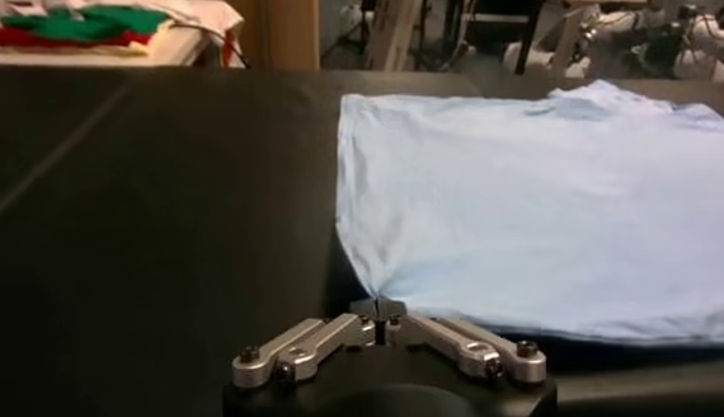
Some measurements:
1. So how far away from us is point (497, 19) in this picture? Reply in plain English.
It's 365.9 centimeters away.
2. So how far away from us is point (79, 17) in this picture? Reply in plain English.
It's 71.9 centimeters away.
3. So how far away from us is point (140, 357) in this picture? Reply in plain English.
It's 25.5 centimeters away.
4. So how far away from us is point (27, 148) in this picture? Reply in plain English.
It's 44.3 centimeters away.
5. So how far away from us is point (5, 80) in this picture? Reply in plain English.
It's 58.5 centimeters away.
